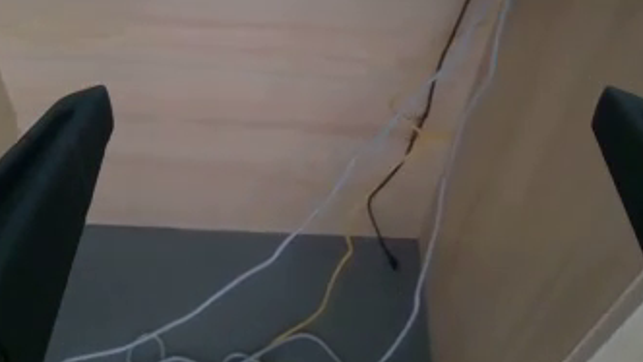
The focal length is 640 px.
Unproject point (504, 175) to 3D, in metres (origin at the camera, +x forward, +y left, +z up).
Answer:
(0.864, -0.246, 0.008)

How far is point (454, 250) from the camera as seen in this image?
3.540 feet

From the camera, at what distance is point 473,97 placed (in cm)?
99.1

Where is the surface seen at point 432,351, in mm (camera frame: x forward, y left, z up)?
(1184, -201, -307)

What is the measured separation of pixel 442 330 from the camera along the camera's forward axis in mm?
1133

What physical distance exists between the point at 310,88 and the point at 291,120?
0.08 metres

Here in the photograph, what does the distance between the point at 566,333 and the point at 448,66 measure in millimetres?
439

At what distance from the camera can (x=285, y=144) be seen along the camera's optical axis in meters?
1.11

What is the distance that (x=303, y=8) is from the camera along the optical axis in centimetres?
89.6

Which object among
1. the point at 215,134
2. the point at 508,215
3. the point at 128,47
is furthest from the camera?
the point at 215,134

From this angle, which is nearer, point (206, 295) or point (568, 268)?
point (568, 268)

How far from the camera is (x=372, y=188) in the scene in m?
1.21

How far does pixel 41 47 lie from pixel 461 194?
69.3cm

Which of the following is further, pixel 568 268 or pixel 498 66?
pixel 498 66

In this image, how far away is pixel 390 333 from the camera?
1.20 m

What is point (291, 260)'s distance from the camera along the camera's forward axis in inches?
49.69

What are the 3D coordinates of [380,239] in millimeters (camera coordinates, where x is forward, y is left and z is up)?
(1303, -119, -117)

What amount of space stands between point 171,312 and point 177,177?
24.7cm

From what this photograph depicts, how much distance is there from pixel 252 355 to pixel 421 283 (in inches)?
13.65

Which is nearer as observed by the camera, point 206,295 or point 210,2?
point 210,2

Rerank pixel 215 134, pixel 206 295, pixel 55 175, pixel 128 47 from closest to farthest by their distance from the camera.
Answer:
pixel 55 175
pixel 128 47
pixel 215 134
pixel 206 295

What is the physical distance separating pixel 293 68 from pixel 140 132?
0.994 ft

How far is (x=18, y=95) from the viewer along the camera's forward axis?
3.338 ft
